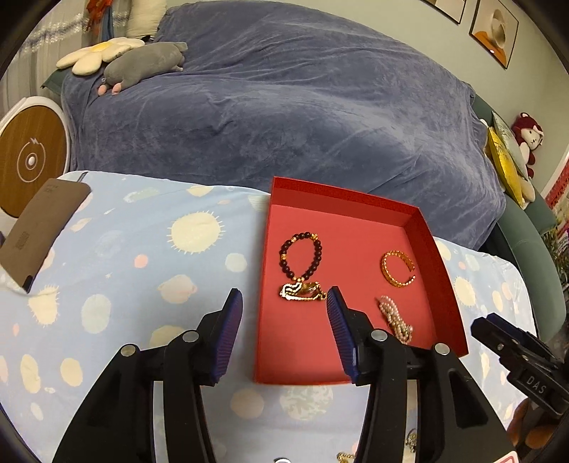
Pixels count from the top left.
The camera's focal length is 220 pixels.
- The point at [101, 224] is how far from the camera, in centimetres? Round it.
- 23 centimetres
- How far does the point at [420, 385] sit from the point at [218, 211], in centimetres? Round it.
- 28 centimetres
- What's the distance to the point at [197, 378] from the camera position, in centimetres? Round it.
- 6 centimetres
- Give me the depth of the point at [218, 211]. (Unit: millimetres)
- 283 millimetres
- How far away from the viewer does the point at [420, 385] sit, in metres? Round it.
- 0.06 metres
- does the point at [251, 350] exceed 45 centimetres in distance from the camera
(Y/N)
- N
